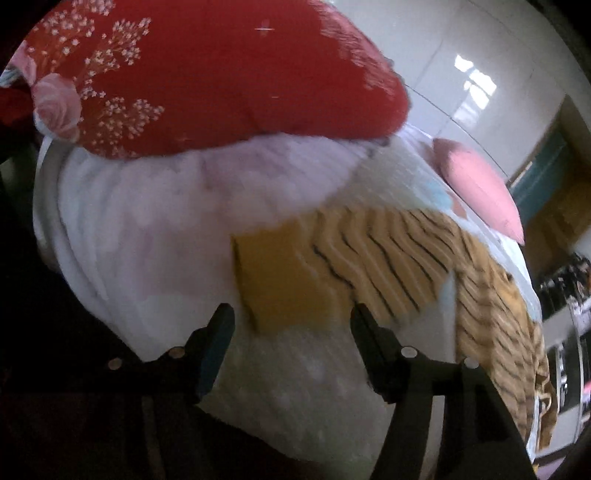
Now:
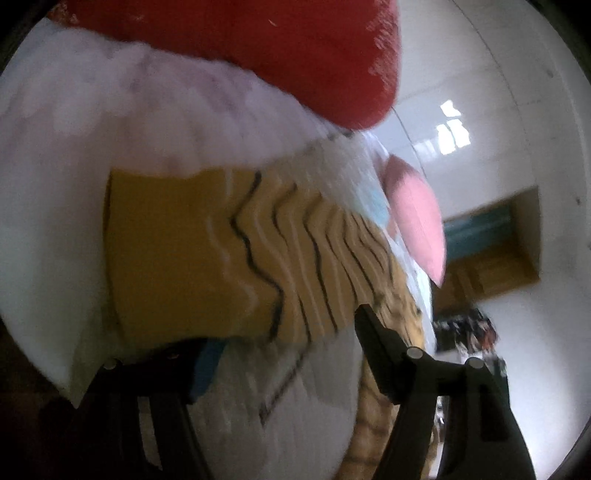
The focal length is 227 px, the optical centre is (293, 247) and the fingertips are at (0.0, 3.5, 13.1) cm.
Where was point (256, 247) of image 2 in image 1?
[334, 262]
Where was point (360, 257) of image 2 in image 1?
[427, 245]
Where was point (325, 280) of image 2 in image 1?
[399, 272]
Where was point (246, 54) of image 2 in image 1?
[271, 124]
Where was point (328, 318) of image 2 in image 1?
[408, 301]
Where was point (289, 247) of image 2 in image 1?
[361, 256]
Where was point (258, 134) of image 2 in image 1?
[310, 182]
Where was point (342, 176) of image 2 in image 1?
[393, 184]
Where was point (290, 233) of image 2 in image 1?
[359, 246]
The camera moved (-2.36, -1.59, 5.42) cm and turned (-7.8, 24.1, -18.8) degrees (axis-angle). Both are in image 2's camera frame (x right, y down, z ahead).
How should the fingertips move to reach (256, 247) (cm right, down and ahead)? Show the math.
Match in image 1: (334, 262)
Lens distortion: too large to triangulate
Estimated depth ~ 12.4 cm
Right of the camera = (x - centre x) * depth / focal length = (256 - 293) * 12.4 / 227 = -2.0 cm
Down from the camera = (y - centre y) * depth / focal length = (247 - 247) * 12.4 / 227 = 0.0 cm
Offset = (right, down, depth) - fingertips = (-2.0, 0.0, 12.4) - (0.0, 3.5, 13.1) = (-2.0, -3.5, -0.7) cm
Is that point where the fingertips would close? no
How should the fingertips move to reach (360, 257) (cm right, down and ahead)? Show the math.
Match in image 1: (427, 245)
Lens distortion: too large to triangulate
Estimated depth ~ 25.3 cm
Right of the camera ~ 7.8 cm
Down from the camera ~ 1.1 cm
Offset = (right, down, depth) - fingertips = (7.8, 1.1, 25.3) - (0.0, 3.5, 13.1) = (7.8, -2.4, 12.2) cm
Is that point where the fingertips would close? no
